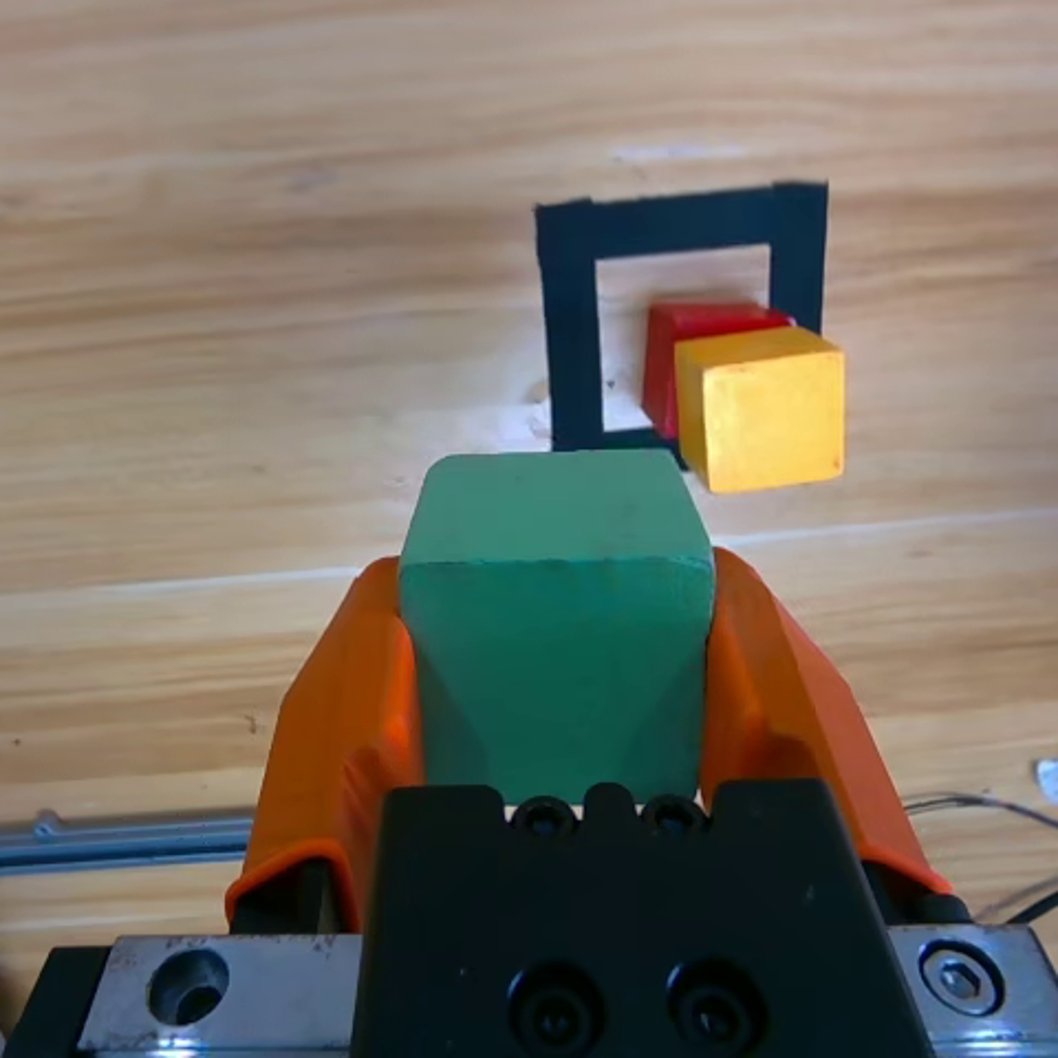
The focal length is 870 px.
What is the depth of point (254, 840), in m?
0.089
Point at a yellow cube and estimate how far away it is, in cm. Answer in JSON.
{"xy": [759, 391], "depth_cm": 24.6}
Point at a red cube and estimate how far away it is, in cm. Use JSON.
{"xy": [677, 320], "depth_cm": 29.1}
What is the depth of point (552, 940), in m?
0.067
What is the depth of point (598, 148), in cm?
29.6
